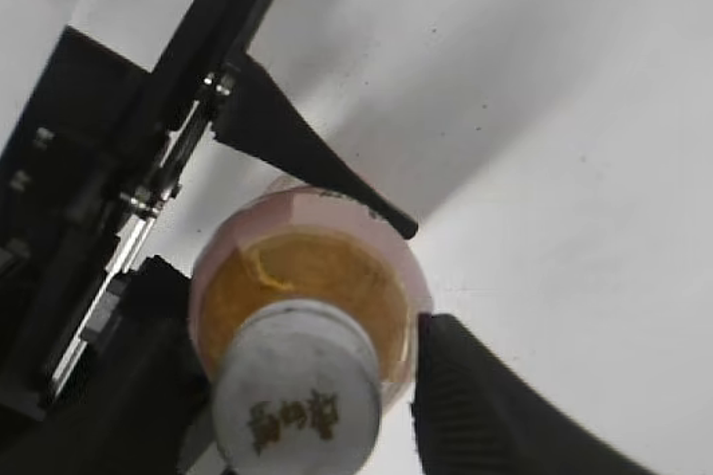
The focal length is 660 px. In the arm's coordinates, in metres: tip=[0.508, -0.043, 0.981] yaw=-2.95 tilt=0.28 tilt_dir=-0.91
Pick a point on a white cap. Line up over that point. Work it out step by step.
White cap: pixel (296, 395)
Where the gripper would land: (299, 367)
Gap right in the picture ≈ 0.002 m
Gap up in the picture ≈ 0.003 m
Picture right, in the arm's axes = (cos(yaw), sin(yaw)) = (cos(-2.95), sin(-2.95)) = (-0.982, -0.190)
Picture up, in the arm's axes = (-sin(yaw), cos(yaw)) = (0.190, -0.982)
Move = gap right × picture right + gap up × picture up = 0.002 × (-0.982, -0.190) + 0.003 × (0.190, -0.982) = (-0.001, -0.003) m
New position = tip + move = (0.508, -0.043) + (-0.001, -0.003) = (0.507, -0.046) m
Length of the move = √((-0.001)² + (-0.003)²) = 0.003 m
Lined up to begin with (within 0.02 m)? 0.003 < 0.02, so yes
